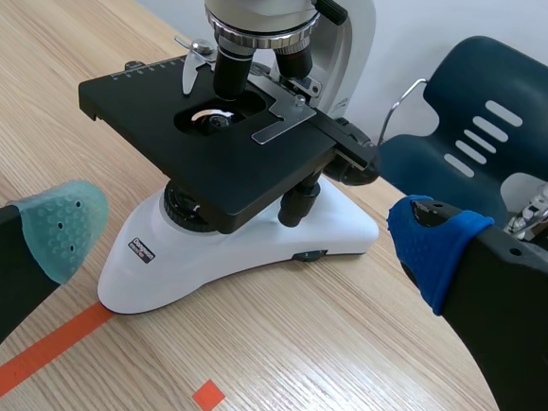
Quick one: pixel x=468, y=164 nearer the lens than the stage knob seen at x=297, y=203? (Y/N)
N

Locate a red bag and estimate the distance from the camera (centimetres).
I can't spot any red bag.

